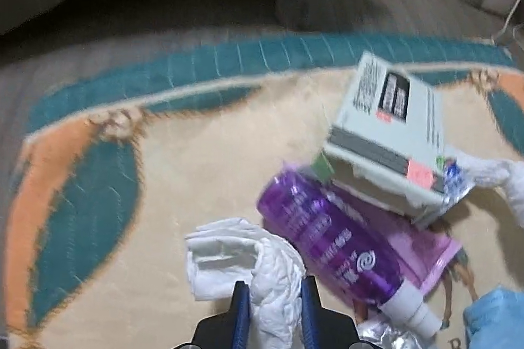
Input: Give your best guess for how wide the purple bottle located at (330, 234) is. (Unit: mm) Tell me briefly.
Output: The purple bottle located at (330, 234) has a width of 35 mm.
Input: The blue cloth located at (507, 329) is how far from the camera in mm? Tell me briefly.
Output: The depth of the blue cloth located at (507, 329) is 143 mm.
